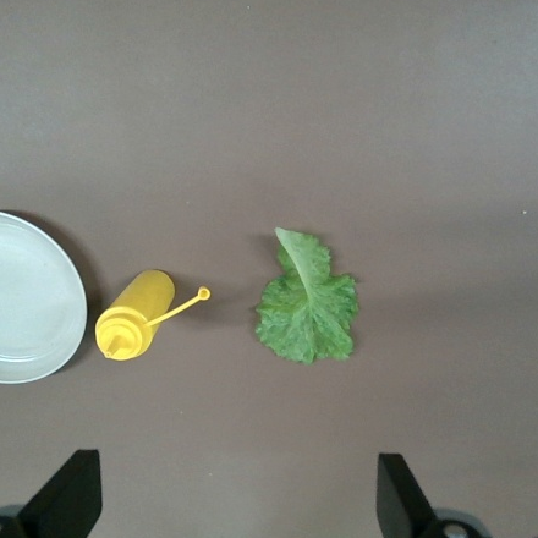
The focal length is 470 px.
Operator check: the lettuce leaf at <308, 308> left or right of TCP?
right

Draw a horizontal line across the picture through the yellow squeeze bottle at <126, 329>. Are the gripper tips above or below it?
below

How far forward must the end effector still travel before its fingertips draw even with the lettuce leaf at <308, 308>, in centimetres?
35.4

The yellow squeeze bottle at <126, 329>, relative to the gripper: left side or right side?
left

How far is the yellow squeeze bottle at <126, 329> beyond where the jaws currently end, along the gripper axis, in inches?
8.8

